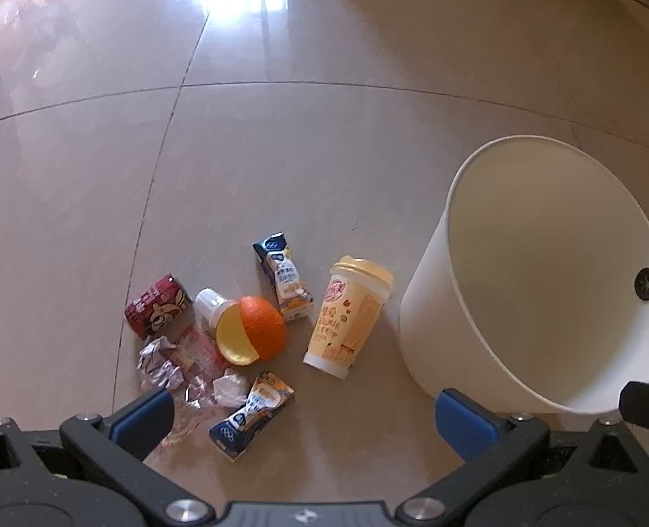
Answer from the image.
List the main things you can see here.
White bin, lidded cup, can, orange item, wrappers, gripper fingers

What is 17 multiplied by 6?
17 multiplied by 6 is 102.

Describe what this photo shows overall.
A small pile of litter, including wrappers, a can, a lidded drink cup and something orange and round, lies on a shiny tiled floor. A white, open-topped bin stands to the right of it. Black gripper fingers with blue pads show along the bottom edge.

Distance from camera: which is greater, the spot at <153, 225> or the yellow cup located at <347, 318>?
The spot at <153, 225>

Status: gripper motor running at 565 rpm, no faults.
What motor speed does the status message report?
The status message reports a motor speed of 565 rpm.

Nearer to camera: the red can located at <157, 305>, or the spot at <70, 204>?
The red can located at <157, 305>

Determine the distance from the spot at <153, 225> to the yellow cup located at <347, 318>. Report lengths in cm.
31.7 centimetres

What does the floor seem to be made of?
It seems to be made of polished ceramic or stone tiles.

